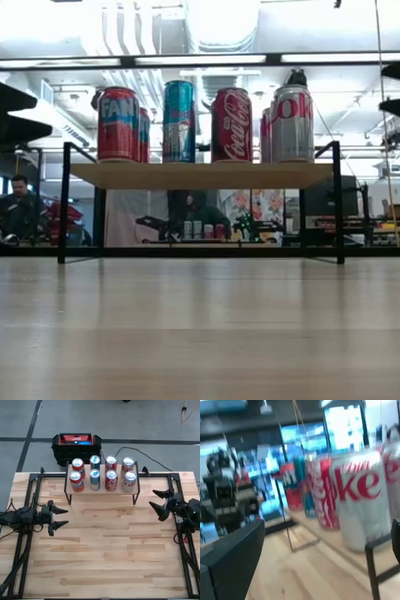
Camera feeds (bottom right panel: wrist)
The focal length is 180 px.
[INFO] the silver can located at x=362, y=493 ahead of fingertips along the gripper's pointing direction: 0.119 metres
[INFO] end effector lateral offset to the silver can located at x=362, y=493: right 0.051 metres
